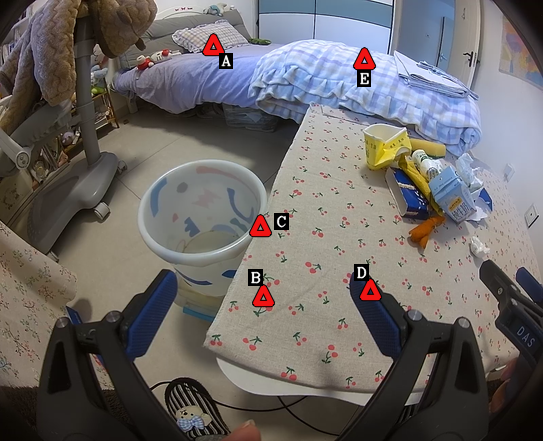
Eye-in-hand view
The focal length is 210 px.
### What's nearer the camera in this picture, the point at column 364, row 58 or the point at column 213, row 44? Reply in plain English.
Looks like the point at column 364, row 58.

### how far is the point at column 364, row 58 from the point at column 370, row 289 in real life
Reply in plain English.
Looks like 63.0 centimeters.

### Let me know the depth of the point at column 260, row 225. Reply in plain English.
Roughly 24.5 centimeters.

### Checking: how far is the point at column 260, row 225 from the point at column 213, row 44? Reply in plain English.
The distance is about 169.7 centimeters.

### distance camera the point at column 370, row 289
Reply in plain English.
Close to 8.4 centimeters.

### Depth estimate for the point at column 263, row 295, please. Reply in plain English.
The point at column 263, row 295 sits about 18.7 centimeters away.

